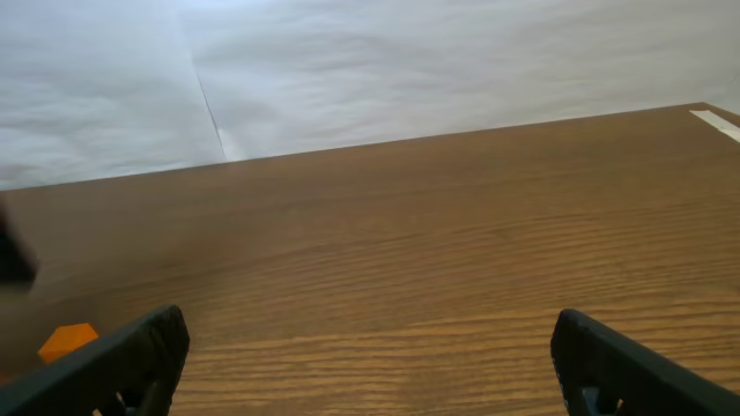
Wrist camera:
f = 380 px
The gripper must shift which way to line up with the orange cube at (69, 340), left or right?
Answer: Left, as far as I can tell.
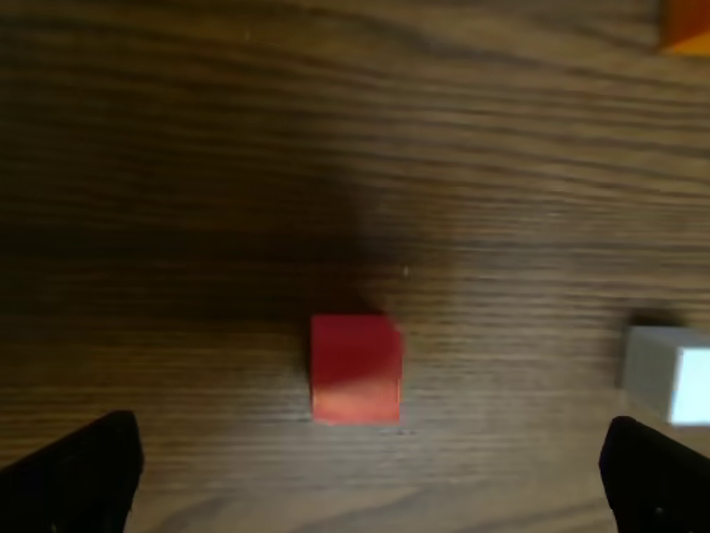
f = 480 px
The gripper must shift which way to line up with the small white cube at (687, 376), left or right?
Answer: Right, as far as I can tell.
